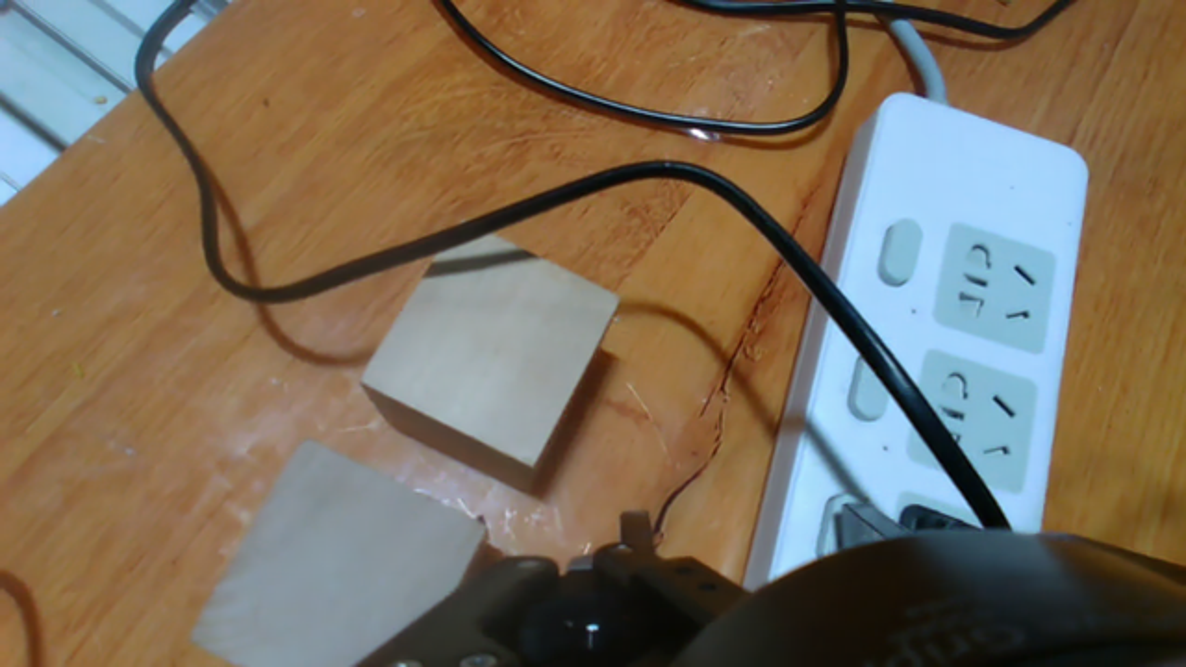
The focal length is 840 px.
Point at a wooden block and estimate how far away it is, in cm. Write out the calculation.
Position in the image: (492, 341)
Edge pixels: (403, 311), (571, 394)
Span in the image = √((571 - 403)² + (394 - 311)²) = 187 px
Physical span ≈ 4.7 cm
Distance = focal length × physical span / span in the image = 840 × 4.7 / 187 = 21.1 cm
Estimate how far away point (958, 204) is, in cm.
26.0
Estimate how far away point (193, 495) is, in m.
0.238
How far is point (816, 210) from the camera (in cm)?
28.8
